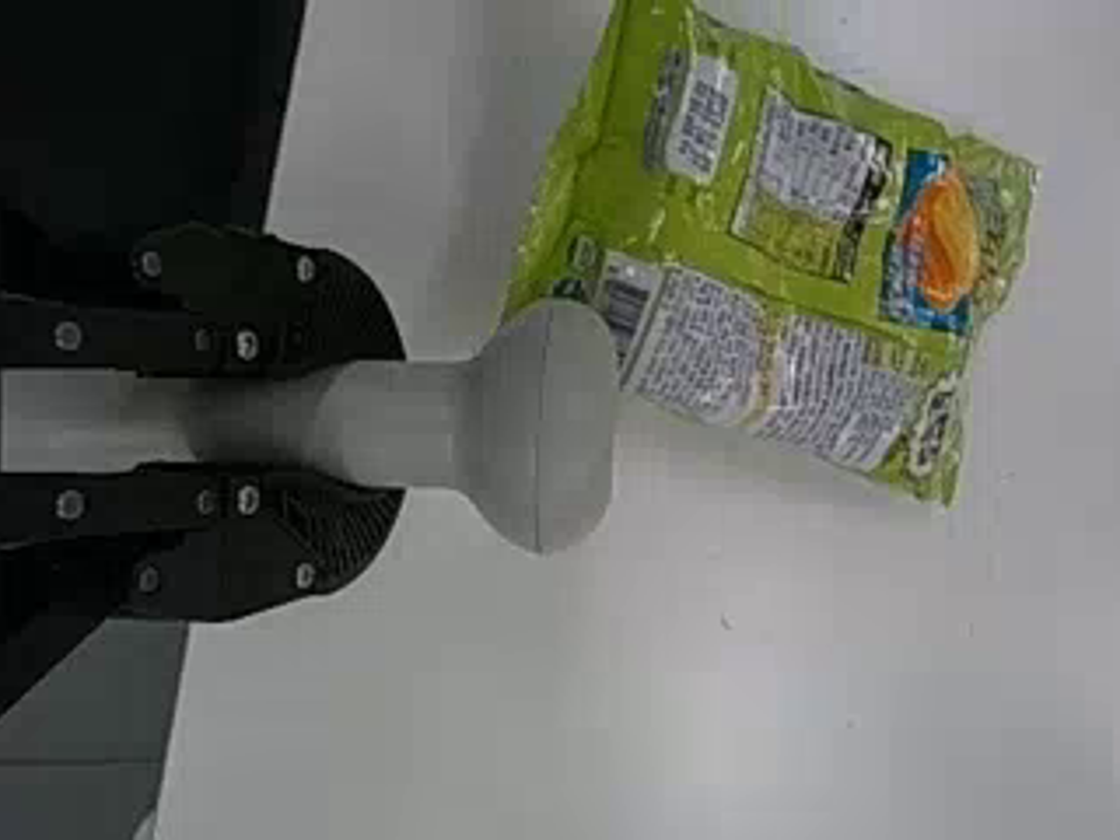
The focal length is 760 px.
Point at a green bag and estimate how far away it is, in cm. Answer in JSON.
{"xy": [775, 222], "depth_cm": 29.0}
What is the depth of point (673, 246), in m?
0.268
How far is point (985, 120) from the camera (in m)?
0.379
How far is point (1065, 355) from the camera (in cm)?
42.6
